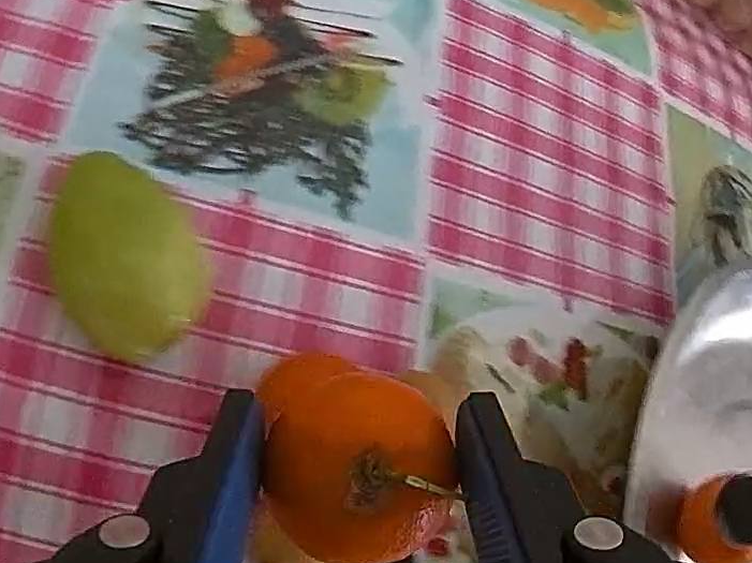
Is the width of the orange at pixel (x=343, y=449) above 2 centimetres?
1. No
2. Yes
2
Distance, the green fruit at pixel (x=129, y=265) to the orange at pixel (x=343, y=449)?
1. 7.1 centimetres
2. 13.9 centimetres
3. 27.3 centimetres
1
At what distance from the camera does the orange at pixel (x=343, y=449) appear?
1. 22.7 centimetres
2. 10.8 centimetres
2
